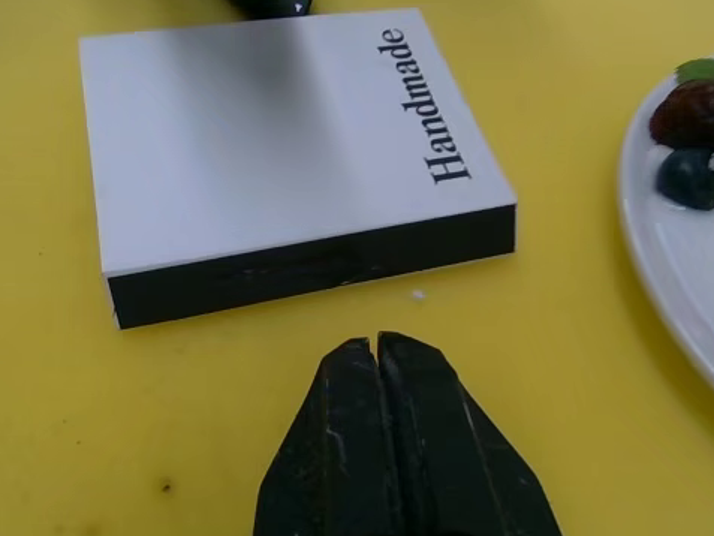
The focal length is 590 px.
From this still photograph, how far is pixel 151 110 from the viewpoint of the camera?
0.409 feet

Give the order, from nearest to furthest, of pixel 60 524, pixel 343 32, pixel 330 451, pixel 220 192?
pixel 330 451
pixel 60 524
pixel 220 192
pixel 343 32

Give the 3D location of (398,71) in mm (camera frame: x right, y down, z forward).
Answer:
(10, -47, 141)

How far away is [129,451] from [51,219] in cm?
5.3

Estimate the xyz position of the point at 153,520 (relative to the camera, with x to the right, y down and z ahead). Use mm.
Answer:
(-34, 42, 94)

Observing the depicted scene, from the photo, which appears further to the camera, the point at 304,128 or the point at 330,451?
the point at 304,128

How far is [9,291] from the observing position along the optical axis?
110 millimetres

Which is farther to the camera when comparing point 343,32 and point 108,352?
point 343,32

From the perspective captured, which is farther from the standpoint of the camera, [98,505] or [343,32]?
[343,32]

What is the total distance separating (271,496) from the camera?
0.213 feet

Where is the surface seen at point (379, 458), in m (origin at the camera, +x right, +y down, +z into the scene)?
(0.003, 0.022, 0.066)

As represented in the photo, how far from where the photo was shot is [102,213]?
0.110m

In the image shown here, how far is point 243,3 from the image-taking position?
0.511 feet

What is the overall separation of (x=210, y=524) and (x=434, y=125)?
9.4 centimetres

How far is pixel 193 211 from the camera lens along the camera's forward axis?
113 millimetres

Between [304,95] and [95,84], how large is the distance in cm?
4.6

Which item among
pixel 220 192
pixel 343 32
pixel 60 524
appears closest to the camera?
pixel 60 524

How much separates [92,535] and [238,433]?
2.9 cm

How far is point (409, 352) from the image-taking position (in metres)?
0.090

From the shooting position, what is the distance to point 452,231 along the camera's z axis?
123mm

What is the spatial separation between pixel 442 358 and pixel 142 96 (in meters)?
0.087

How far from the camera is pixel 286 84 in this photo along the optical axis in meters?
0.134

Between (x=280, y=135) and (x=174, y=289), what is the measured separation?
1.61 inches
